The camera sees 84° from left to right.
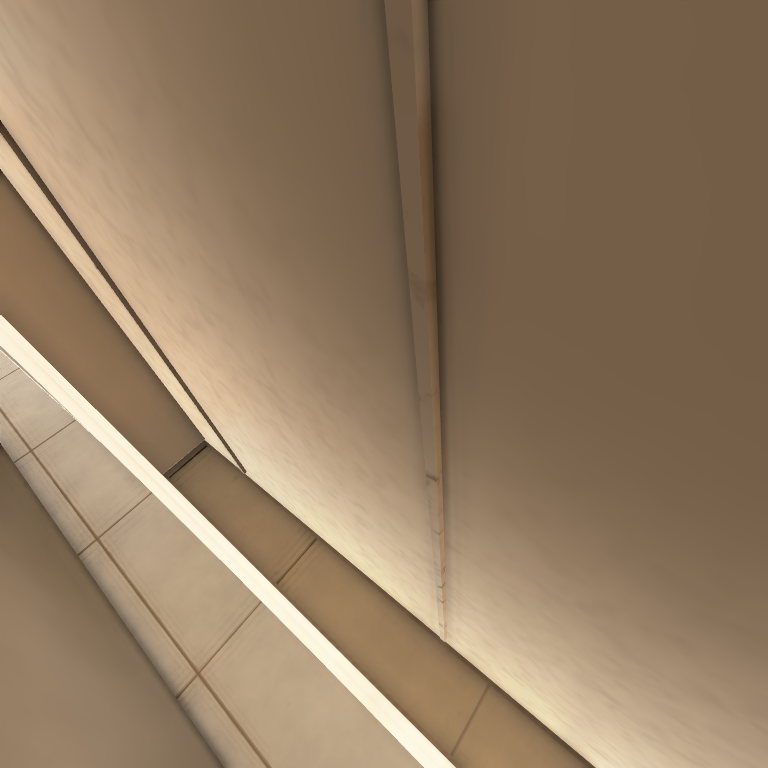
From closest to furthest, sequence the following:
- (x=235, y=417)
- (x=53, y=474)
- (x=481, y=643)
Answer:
(x=481, y=643), (x=235, y=417), (x=53, y=474)

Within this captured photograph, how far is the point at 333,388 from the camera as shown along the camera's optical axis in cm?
36.6

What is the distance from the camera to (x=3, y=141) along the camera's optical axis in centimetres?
53.6

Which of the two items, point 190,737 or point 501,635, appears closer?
point 501,635

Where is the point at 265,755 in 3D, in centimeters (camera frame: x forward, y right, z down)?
(73.7, -20.6, 64.7)

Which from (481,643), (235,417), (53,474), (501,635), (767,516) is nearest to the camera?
(767,516)

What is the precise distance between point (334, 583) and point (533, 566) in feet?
2.238

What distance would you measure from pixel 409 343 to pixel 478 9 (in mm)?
153

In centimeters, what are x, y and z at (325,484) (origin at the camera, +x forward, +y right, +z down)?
(61.4, -8.5, 14.6)

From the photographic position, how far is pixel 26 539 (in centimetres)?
84.7

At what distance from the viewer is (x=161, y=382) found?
1011 millimetres

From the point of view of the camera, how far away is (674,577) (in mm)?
230

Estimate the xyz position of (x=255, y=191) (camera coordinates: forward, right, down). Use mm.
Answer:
(250, -76, -113)

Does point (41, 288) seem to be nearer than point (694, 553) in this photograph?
No

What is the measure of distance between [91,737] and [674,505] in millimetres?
684

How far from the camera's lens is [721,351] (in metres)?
0.138

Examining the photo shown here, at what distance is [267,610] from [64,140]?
865mm

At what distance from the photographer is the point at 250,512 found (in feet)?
3.446

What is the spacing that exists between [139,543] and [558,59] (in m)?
1.215

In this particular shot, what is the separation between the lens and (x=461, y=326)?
21.0cm

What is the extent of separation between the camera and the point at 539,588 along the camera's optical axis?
0.358 m

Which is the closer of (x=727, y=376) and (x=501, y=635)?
(x=727, y=376)

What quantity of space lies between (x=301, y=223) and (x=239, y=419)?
1.738 feet
